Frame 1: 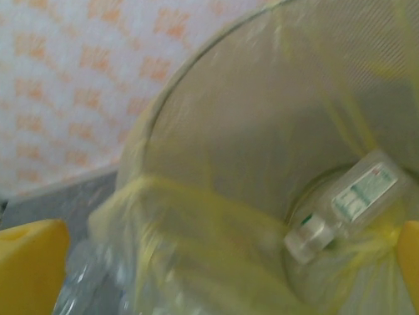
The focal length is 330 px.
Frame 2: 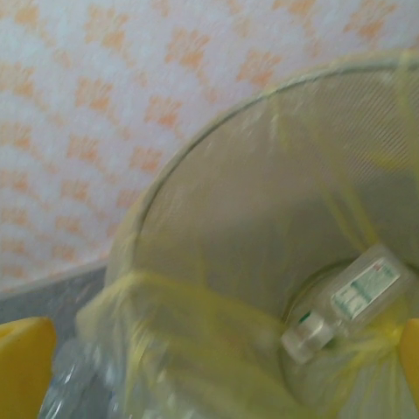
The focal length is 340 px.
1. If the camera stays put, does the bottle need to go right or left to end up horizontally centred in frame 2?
left
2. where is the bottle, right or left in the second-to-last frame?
right
